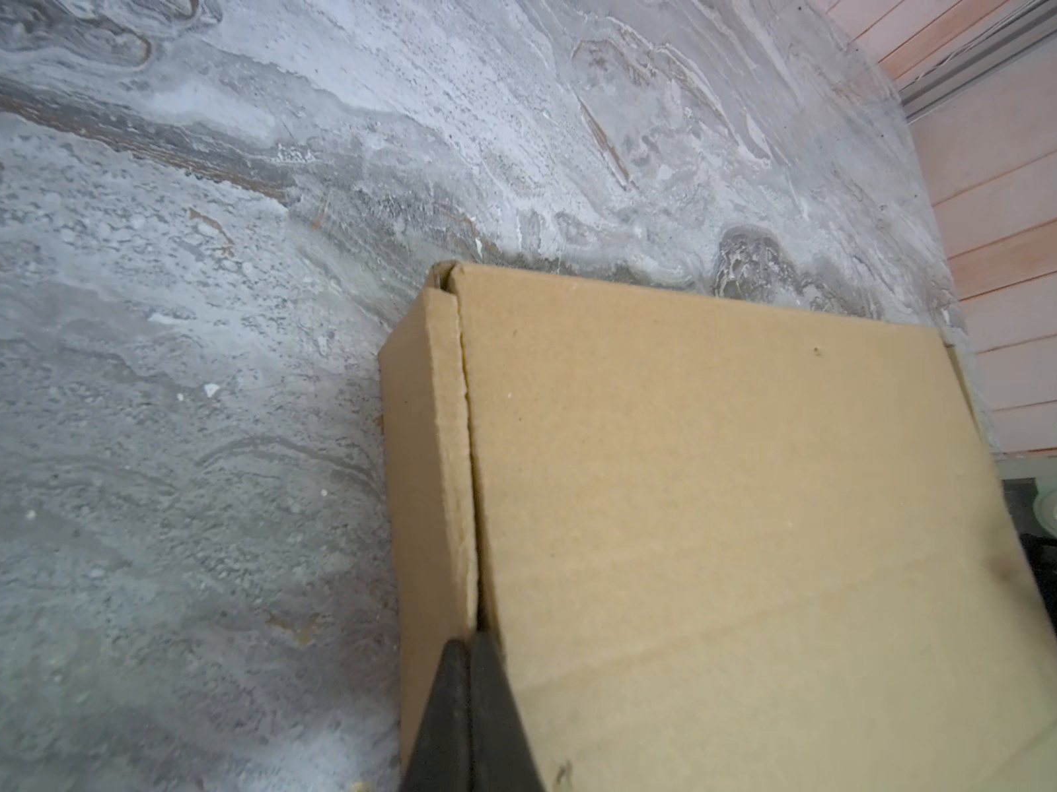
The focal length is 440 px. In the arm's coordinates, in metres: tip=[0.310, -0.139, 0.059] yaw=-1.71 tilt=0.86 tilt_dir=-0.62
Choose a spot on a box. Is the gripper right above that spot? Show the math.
Box: pixel (695, 485)
Where the gripper would land: (402, 635)
Error right in the image ~ 0.077 m
Error up in the image ~ 0.039 m
Image right, in the arm's axes = (cos(yaw), sin(yaw)) = (cos(-1.71), sin(-1.71)) = (-0.139, -0.990)
Image up, in the arm's axes = (-sin(yaw), cos(yaw)) = (0.990, -0.139)
Move = error right * image right + error up * image up = 0.077 * (-0.139, -0.990) + 0.039 * (0.990, -0.139) = (0.028, -0.082) m
Target = tip + move = (0.310, -0.139) + (0.028, -0.082) = (0.338, -0.221) m
Length of the move = sqrt(0.028**2 + (-0.082)**2) = 0.087 m
Lined up (within 0.02 m)? 0.087 >= 0.02, so no
